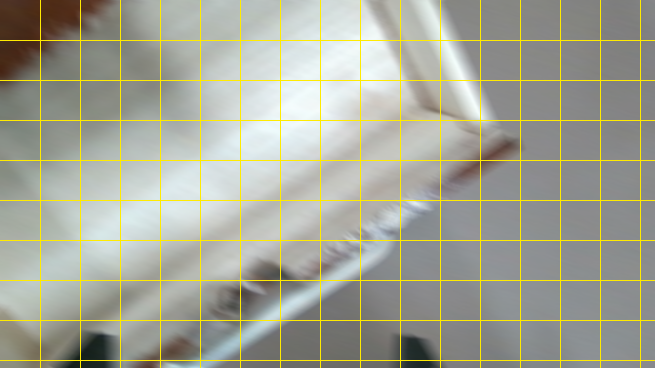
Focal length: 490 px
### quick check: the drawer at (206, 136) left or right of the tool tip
left

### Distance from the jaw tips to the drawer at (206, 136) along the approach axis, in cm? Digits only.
14.4

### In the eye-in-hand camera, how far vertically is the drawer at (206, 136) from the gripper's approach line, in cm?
up by 7.6

